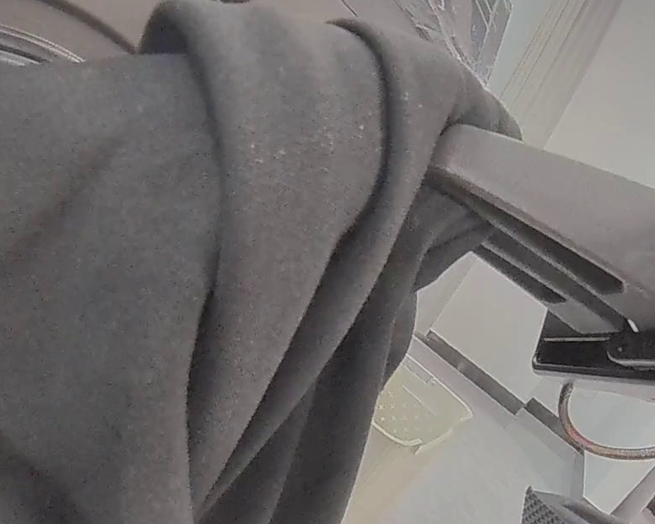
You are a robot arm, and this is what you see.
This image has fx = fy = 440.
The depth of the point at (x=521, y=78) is 5.3ft.
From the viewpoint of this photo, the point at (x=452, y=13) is 0.9ft away.
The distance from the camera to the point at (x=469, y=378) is 8.1ft.
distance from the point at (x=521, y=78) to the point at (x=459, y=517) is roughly 5.3ft
